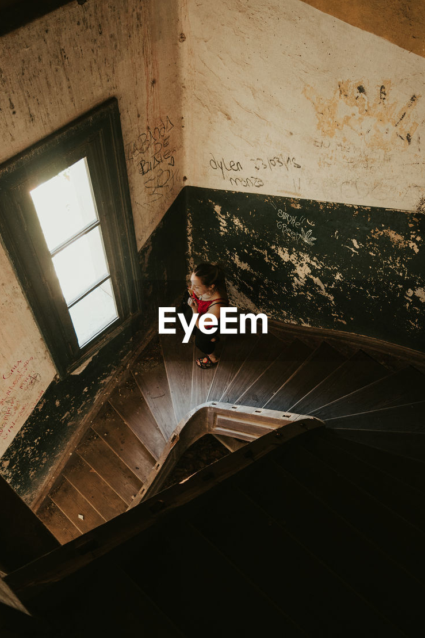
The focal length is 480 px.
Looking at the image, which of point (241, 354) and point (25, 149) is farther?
point (241, 354)

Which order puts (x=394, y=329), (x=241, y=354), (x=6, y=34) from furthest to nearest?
(x=241, y=354)
(x=394, y=329)
(x=6, y=34)

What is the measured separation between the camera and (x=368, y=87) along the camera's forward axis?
317cm

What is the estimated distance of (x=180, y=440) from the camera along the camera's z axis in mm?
4348

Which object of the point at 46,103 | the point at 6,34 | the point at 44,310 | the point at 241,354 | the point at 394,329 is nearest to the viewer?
the point at 6,34

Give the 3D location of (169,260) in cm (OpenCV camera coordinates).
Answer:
(-45, -61, 500)

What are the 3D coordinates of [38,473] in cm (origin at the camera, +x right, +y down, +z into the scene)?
(-149, 132, 410)

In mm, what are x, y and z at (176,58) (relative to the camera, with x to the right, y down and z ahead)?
(-295, -2114, 3930)

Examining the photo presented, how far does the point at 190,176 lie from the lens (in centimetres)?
467

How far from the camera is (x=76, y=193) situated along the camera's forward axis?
3.52 meters

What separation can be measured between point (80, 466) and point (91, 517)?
0.48 metres

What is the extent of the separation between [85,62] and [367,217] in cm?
227

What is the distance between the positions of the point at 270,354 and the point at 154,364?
48.2 inches

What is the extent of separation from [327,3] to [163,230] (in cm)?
233

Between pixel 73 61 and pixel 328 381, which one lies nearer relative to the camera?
pixel 73 61

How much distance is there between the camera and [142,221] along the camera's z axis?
4.31 meters

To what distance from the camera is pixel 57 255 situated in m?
3.53

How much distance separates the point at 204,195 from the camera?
4.71 meters

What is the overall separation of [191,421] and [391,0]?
3.38 m

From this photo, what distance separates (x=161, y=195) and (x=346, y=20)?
206 cm

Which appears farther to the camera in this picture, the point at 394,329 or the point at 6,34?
the point at 394,329

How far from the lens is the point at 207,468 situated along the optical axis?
211 cm

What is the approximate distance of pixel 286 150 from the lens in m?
3.88
